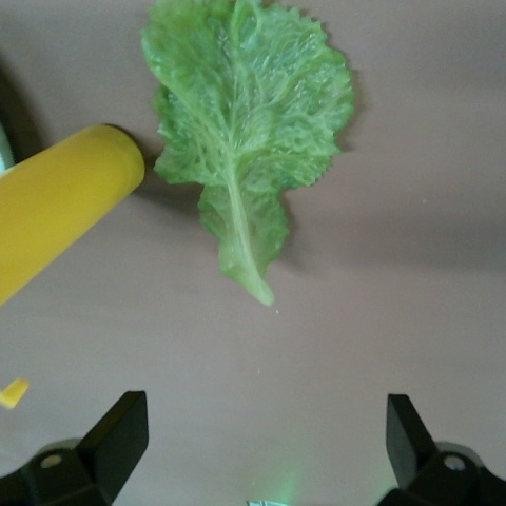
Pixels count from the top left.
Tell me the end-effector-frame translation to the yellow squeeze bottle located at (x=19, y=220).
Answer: 11.3 centimeters to the left, 7.2 centimeters up, 2.7 centimeters forward
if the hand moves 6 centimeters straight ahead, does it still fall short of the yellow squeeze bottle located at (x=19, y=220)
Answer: no
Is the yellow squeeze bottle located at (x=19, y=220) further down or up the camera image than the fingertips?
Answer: up
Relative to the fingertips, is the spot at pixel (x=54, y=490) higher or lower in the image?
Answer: lower
